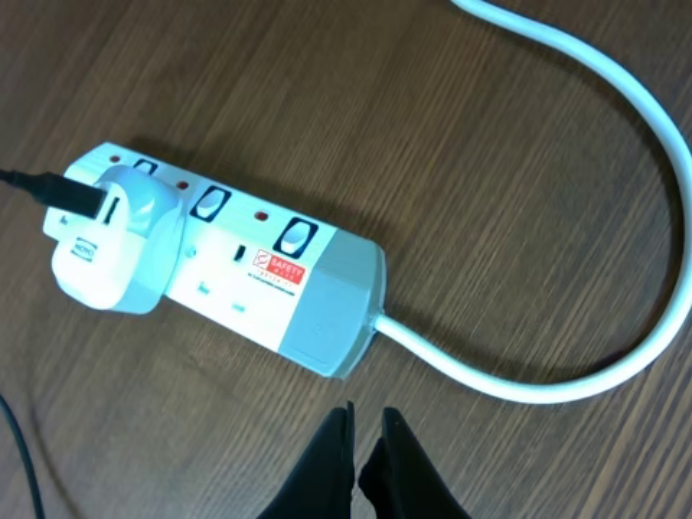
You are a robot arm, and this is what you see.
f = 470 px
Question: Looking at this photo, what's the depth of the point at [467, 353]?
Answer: 20.9 centimeters.

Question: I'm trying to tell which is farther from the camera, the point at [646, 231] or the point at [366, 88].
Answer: The point at [366, 88].

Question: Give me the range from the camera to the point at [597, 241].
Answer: 19.9 centimeters.

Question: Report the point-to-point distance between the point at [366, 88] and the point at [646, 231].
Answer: 15.3 centimeters.

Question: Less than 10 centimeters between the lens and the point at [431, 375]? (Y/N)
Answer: N.

